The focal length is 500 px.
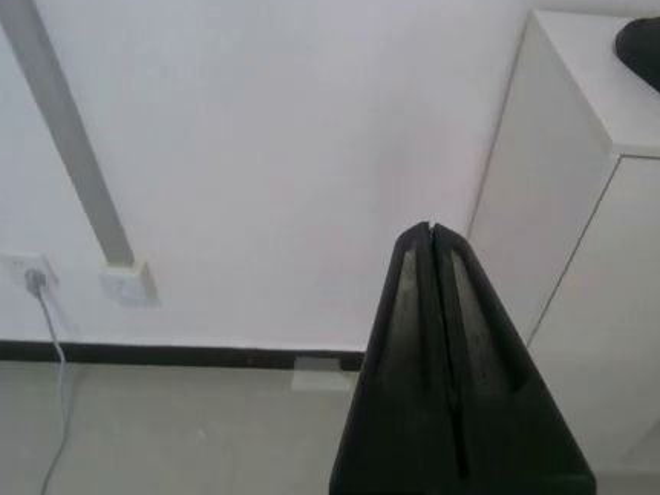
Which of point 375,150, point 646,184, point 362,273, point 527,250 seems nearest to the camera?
point 646,184

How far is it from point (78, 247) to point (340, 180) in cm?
41.0

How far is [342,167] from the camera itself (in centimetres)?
65.8

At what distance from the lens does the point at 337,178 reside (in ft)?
2.197

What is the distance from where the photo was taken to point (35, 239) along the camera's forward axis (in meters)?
0.778

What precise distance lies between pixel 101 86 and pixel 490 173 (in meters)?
0.470

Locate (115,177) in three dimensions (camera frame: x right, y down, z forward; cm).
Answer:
(-27.6, -9.1, 69.0)

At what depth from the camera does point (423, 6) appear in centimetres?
51.8

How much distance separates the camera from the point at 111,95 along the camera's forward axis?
2.013 ft

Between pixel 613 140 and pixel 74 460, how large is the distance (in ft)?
3.062

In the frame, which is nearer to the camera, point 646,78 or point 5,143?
point 646,78

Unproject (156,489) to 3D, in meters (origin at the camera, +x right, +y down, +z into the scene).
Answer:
(-0.280, 0.396, 0.838)

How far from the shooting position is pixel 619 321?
435mm

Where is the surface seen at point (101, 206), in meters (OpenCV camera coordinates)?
(-0.304, -0.055, 0.714)

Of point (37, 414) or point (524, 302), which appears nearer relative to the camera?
point (524, 302)

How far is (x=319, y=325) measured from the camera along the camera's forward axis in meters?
0.890

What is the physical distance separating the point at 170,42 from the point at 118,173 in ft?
0.668

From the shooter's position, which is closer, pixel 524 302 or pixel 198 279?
pixel 524 302

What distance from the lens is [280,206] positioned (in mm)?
706

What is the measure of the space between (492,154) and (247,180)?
12.57 inches

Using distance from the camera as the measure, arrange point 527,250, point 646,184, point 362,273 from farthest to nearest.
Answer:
point 362,273, point 527,250, point 646,184

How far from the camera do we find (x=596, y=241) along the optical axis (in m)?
0.362

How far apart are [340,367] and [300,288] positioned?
228 mm
